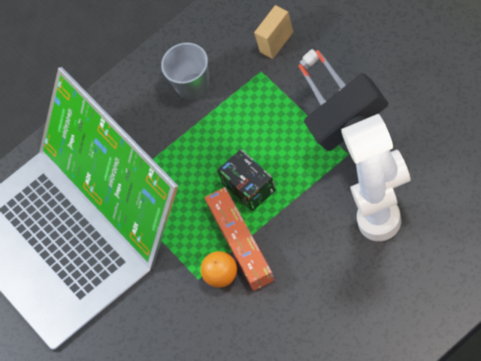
[request] which is deeper the box near [239, 238] or the spot at pixel [130, 46]
[reply] The spot at pixel [130, 46] is more distant.
[request] Which is nearer in depth, the plug near [310, 59] or the spot at pixel [95, 59]?
[reply] Pretty sure it's the plug near [310, 59].
[request] Looking at this photo, would you say the spot at pixel [28, 126] is nearer to the camera than the spot at pixel [127, 95]?
[reply] No.
[request] What's the camera's distance to the spot at pixel [167, 189]? Use cm.
[reply] The camera is 317 cm from the spot at pixel [167, 189].
[request] how far away is the spot at pixel [122, 204] from the camera in this shot
Use cm.
[reply] The camera is 329 cm from the spot at pixel [122, 204].
